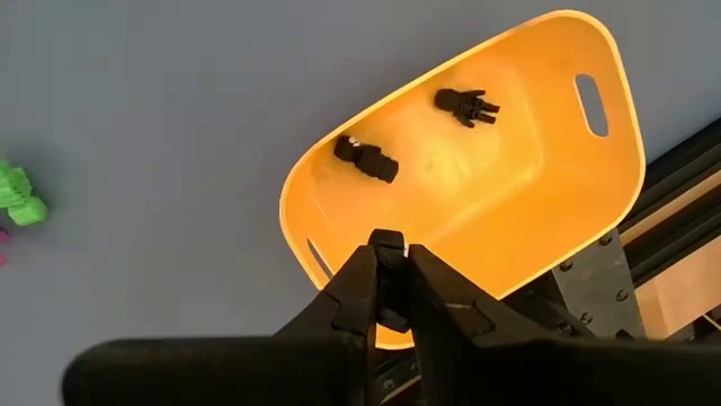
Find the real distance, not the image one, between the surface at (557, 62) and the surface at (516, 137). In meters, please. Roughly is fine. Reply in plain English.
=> Straight-line distance, the surface at (557, 62) to the surface at (516, 137): 0.05 meters.
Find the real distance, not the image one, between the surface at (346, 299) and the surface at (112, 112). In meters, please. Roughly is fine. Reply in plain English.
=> Straight-line distance, the surface at (346, 299) to the surface at (112, 112): 0.16 meters.
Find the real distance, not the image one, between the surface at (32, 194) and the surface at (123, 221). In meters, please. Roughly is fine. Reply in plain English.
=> Straight-line distance, the surface at (32, 194) to the surface at (123, 221): 0.04 meters.
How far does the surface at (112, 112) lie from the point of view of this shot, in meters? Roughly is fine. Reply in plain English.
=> The camera is separated from the surface at (112, 112) by 0.17 meters.
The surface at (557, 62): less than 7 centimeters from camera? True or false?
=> False
